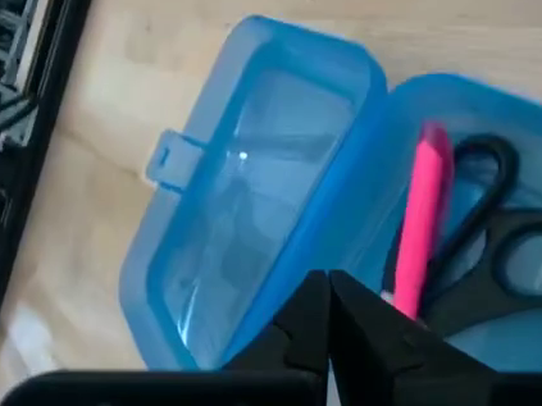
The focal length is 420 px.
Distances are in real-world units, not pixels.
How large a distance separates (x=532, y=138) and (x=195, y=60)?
248 mm

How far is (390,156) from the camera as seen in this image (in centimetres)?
18.8

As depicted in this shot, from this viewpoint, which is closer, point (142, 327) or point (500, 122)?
point (500, 122)

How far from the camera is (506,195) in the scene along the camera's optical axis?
0.157 m

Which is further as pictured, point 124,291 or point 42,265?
point 42,265

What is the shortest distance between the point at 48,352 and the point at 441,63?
1.441ft

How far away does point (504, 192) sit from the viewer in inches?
6.16

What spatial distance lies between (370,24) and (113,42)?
0.979 ft

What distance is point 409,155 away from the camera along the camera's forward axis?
0.188m

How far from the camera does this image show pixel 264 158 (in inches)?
10.18

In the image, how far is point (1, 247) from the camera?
50.5cm

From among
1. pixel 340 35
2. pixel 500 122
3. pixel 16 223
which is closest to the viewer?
pixel 500 122

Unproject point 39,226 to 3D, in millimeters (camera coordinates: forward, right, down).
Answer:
(482, -265, 27)

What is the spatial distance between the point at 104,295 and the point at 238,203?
0.580ft

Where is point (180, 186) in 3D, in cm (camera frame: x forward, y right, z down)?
(29.0, -6.3, -1.1)

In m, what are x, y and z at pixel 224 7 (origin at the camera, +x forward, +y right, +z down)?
(0.311, -0.034, -0.145)

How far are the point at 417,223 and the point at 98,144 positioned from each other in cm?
34.5

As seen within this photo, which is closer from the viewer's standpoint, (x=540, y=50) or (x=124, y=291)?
(x=540, y=50)

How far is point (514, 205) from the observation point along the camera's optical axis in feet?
0.513

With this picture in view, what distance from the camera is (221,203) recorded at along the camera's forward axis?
0.916ft

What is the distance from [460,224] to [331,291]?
10.0 centimetres

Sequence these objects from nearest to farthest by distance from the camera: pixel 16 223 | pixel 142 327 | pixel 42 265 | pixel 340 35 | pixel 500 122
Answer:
pixel 500 122 < pixel 340 35 < pixel 142 327 < pixel 42 265 < pixel 16 223

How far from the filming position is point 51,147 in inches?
19.31
